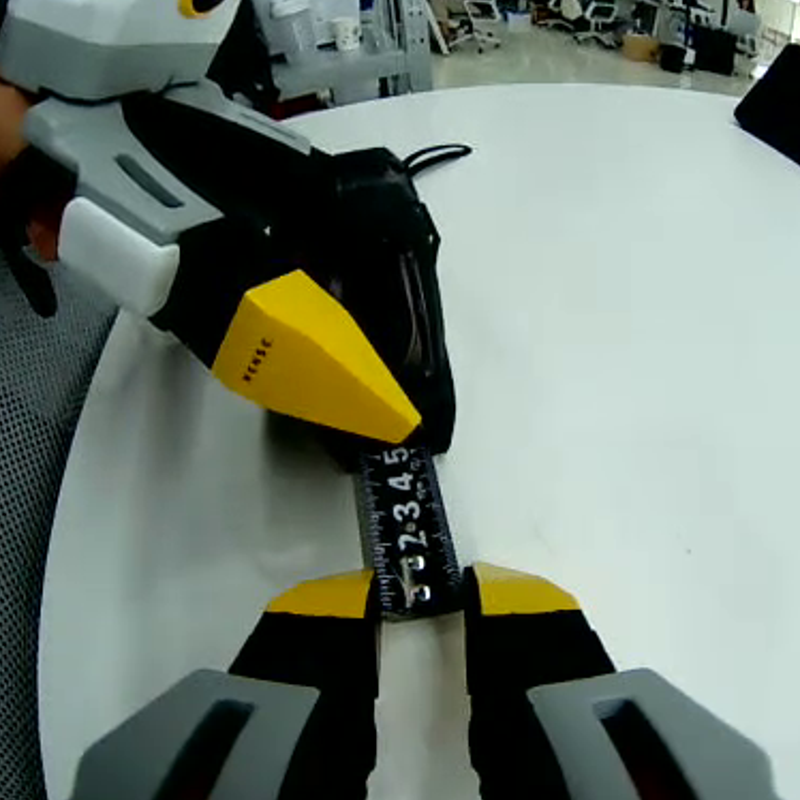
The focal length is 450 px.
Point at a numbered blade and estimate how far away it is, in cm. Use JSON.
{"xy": [405, 518], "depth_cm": 11.9}
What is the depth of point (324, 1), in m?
0.834
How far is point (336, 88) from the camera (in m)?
0.828
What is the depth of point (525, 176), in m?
0.280
